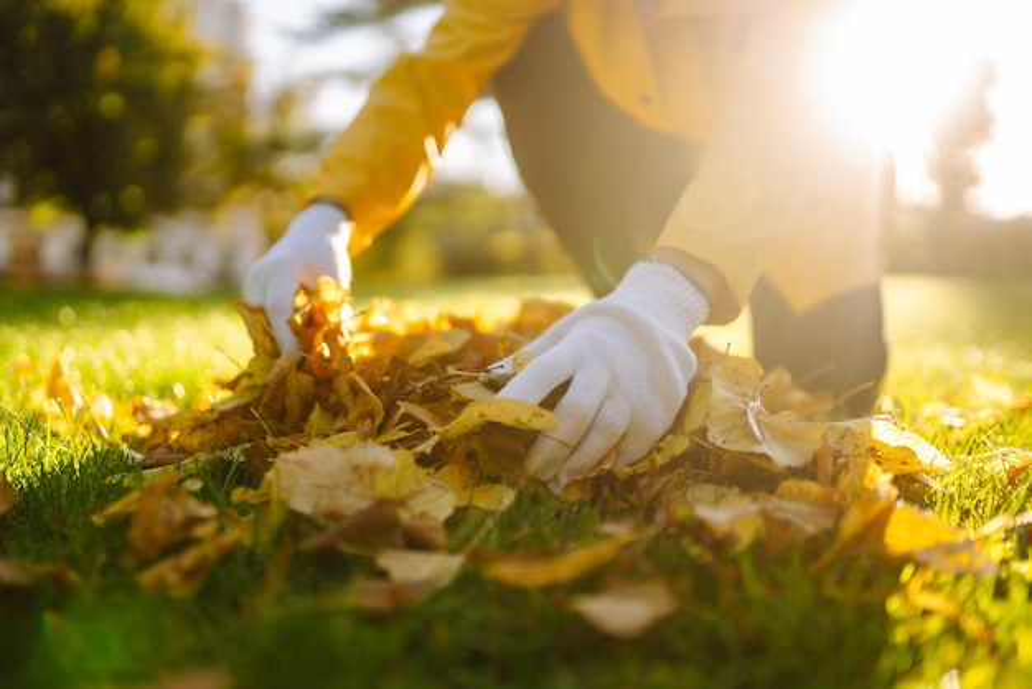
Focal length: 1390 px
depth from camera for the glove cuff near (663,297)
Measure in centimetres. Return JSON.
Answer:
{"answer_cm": 110.8}
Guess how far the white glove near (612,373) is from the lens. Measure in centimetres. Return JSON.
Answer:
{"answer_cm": 103.4}
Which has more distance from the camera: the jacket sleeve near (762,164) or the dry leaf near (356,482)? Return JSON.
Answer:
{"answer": "jacket sleeve"}
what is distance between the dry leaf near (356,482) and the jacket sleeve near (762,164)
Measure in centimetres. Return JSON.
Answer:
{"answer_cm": 48.3}
